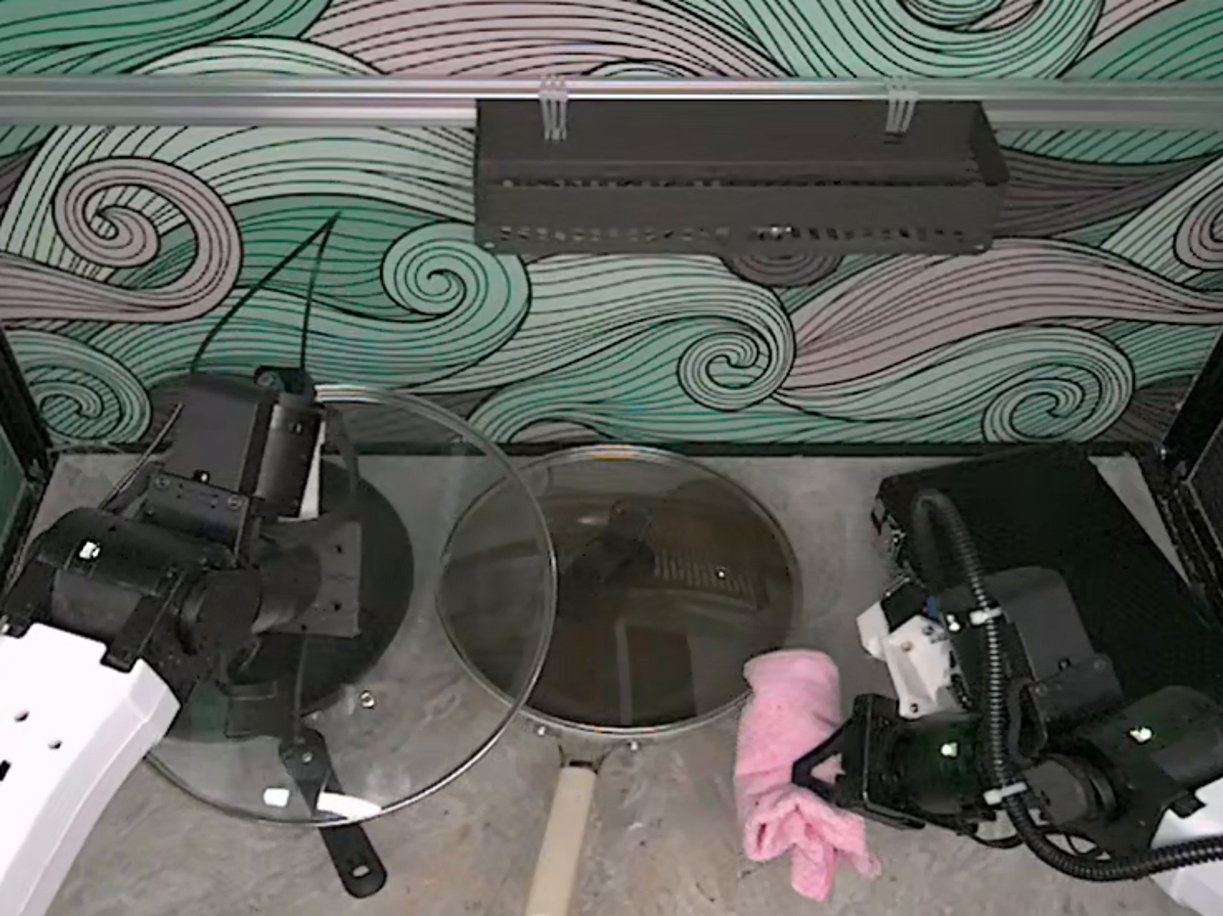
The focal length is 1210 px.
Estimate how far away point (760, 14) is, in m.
0.935
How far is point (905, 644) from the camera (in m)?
0.747
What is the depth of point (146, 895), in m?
0.934
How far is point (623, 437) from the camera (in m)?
1.268
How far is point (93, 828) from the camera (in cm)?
48.3
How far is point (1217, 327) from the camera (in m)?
1.161
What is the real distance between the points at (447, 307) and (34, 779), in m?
0.783
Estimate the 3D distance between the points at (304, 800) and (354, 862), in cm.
7.5
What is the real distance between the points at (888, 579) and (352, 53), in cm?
65.3
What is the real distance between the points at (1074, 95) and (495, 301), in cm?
52.3
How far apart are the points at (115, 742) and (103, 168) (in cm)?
72.8
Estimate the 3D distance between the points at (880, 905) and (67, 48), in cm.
92.8
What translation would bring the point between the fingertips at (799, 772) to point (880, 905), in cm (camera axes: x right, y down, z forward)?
8.8, 12.5, 12.8
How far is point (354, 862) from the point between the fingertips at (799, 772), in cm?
30.7
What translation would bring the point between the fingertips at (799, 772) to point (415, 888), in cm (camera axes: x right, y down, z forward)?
-26.8, 11.6, 14.0
